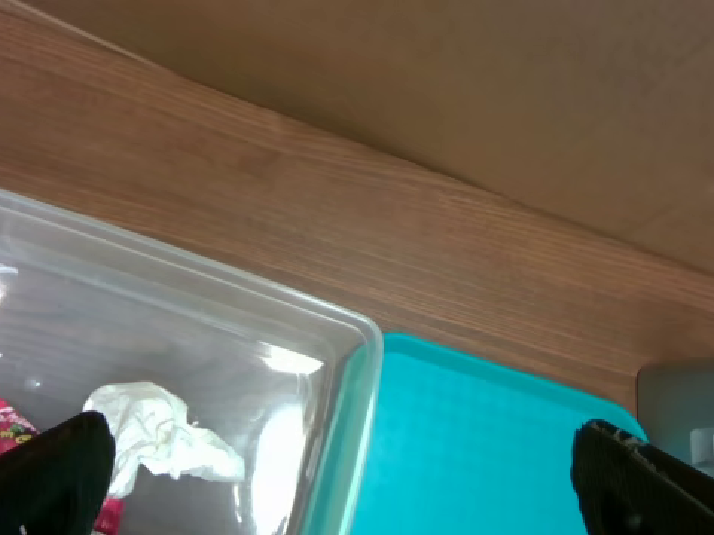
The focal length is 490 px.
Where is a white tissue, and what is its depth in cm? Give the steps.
Pixel: (176, 448)
Endpoints: (156, 385), (169, 475)
Apparent size = sqrt((169 - 156)**2 + (475 - 385)**2) = 91 px
Actual size ~ 5.9 cm
Depth = focal length * actual size / apparent size = 490 * 5.9 / 91 = 31.8 cm
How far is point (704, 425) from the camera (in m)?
0.415
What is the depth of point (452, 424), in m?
0.420
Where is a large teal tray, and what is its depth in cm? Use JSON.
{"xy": [478, 422], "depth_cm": 42.7}
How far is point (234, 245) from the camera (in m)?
0.431
